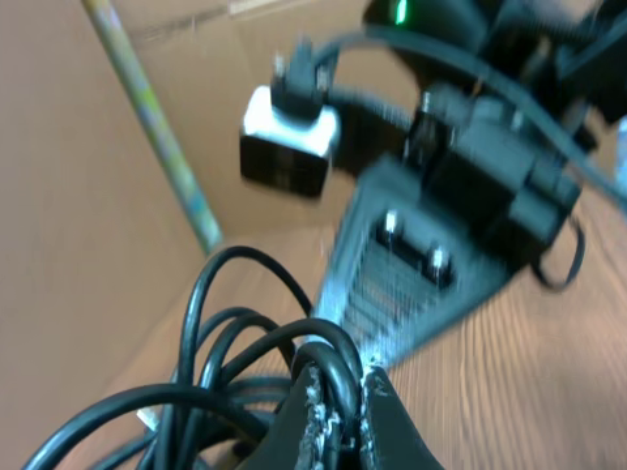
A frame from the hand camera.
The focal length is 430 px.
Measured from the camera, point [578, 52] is 162mm away.
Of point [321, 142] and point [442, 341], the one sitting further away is point [442, 341].
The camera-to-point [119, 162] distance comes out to 767mm.
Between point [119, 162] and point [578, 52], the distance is 751mm.
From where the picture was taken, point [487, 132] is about 138mm away.
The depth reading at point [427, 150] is 152mm.
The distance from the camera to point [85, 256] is 688mm.
